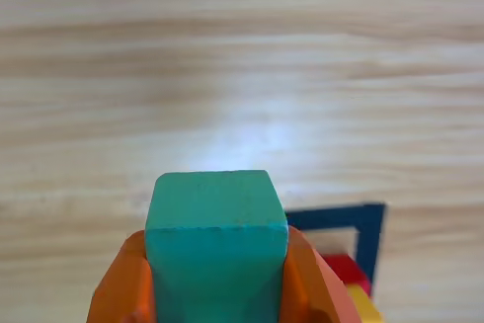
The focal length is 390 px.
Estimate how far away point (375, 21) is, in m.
0.231
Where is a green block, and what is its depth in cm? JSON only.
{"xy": [216, 227], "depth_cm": 11.0}
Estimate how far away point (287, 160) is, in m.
0.268
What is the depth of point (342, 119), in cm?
25.6
